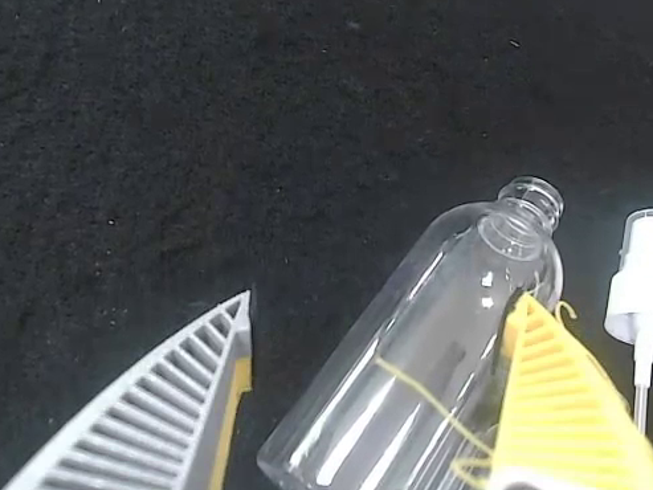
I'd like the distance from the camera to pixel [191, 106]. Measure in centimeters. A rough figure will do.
approx. 21 centimeters
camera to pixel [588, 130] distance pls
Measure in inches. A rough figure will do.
approx. 9 inches
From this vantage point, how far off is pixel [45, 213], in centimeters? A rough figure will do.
approx. 18 centimeters
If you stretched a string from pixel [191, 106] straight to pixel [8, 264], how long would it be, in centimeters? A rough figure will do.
approx. 8 centimeters
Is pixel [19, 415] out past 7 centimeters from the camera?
yes
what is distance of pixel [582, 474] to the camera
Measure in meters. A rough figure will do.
approx. 0.09 meters
